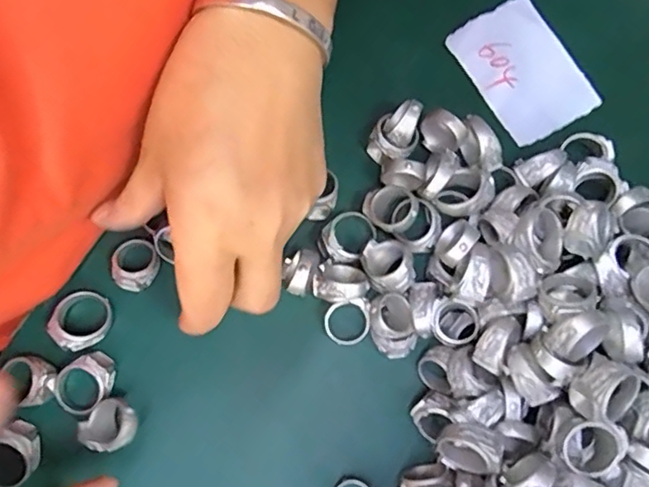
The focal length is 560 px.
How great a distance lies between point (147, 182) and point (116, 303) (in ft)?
0.278

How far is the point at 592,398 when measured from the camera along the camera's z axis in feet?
0.756

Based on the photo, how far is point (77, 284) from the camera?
28.4 cm

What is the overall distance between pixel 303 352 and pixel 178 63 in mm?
154

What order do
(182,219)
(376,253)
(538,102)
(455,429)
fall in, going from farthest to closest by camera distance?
1. (538,102)
2. (376,253)
3. (455,429)
4. (182,219)

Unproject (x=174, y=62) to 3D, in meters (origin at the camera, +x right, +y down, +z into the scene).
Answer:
(-0.055, -0.067, 0.205)

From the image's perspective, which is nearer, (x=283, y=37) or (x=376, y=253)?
(x=283, y=37)

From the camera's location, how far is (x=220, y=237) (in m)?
0.202

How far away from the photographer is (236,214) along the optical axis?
7.94 inches

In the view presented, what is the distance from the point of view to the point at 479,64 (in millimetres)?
313

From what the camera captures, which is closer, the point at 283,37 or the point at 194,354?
the point at 283,37

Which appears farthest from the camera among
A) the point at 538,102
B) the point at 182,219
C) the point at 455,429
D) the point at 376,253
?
the point at 538,102

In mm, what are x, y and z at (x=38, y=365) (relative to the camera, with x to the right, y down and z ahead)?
(-139, 60, 271)

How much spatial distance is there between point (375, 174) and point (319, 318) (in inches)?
3.31

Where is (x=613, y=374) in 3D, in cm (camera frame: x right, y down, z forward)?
(11.9, 5.4, 23.2)

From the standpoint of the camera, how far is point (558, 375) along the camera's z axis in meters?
0.241

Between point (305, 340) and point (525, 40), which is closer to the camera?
point (305, 340)

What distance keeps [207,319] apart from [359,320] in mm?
84

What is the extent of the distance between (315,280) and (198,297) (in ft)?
0.251

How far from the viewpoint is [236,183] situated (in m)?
0.200

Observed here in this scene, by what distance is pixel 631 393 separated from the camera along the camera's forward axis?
0.236 m

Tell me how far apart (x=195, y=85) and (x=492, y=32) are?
0.630ft

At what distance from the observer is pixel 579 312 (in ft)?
0.782
